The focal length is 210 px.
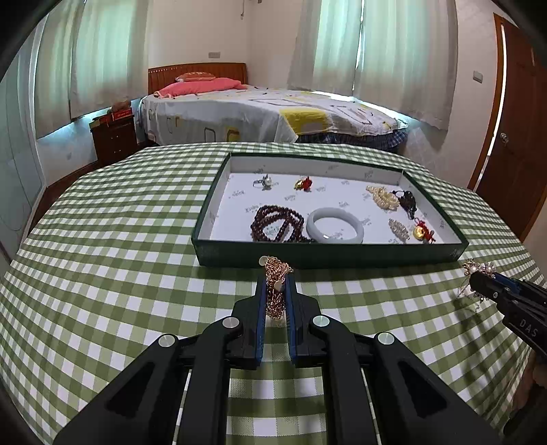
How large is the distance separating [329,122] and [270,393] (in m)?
0.79

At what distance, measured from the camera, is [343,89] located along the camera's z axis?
154.7 centimetres

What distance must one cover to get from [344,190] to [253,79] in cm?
282.3

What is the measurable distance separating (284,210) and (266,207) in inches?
0.92

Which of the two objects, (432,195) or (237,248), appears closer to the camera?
(237,248)

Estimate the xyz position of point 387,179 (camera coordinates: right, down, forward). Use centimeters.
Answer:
(21.5, -9.5, 35.9)

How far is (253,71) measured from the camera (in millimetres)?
2235

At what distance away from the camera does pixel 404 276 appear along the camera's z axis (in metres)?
0.19

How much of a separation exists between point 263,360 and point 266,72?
288.2 centimetres

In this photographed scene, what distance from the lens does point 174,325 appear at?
14.1 cm

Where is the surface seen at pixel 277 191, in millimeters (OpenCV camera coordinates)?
(2, -54, 301)

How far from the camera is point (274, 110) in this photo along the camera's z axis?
564 millimetres

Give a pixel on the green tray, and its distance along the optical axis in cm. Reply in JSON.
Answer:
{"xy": [328, 255], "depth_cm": 18.3}

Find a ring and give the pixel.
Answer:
(265, 182)

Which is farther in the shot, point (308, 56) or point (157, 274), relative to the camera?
point (308, 56)

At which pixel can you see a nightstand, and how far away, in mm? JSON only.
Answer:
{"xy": [115, 137], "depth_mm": 1392}

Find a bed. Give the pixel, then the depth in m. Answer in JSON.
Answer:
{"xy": [274, 113], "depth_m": 0.563}

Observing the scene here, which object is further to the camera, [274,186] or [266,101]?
[266,101]

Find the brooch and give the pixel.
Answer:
[474,269]

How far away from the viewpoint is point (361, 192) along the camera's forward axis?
1.069 feet

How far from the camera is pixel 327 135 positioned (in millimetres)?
709

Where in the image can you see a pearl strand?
(383, 197)

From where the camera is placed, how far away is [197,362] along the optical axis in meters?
0.06
